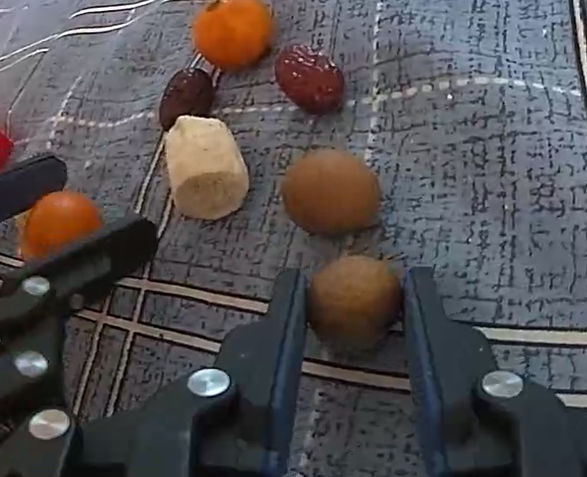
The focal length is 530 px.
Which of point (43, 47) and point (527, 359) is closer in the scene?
point (527, 359)

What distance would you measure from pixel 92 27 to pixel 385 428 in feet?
0.85

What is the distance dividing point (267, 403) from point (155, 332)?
0.283 ft

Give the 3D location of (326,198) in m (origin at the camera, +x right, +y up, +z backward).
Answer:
(0.008, 0.010, -0.132)

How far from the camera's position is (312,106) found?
0.16 m

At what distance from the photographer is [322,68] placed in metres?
0.16

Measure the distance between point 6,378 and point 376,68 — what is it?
138mm

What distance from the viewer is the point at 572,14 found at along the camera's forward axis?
0.444 feet

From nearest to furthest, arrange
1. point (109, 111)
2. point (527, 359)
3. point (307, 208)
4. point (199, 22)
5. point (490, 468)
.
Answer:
point (490, 468), point (527, 359), point (307, 208), point (199, 22), point (109, 111)

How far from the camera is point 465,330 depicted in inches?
3.76

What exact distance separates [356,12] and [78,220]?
0.12m

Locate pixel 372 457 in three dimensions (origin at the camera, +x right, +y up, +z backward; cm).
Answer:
(1.7, -5.2, -11.5)

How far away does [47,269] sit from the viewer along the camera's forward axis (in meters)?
0.13

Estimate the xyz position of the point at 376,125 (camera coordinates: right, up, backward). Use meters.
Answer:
(0.025, 0.034, -0.153)

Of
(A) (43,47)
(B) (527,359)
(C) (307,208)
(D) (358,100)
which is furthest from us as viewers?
(A) (43,47)

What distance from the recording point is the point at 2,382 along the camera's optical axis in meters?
0.10

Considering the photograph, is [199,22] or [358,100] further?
[199,22]

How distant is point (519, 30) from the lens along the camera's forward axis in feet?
0.47

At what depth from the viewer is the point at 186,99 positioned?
7.22 inches

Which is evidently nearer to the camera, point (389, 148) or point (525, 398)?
point (525, 398)

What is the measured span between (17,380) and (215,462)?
0.05 m

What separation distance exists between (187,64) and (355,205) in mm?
119

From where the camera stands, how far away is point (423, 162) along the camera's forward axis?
0.460 ft
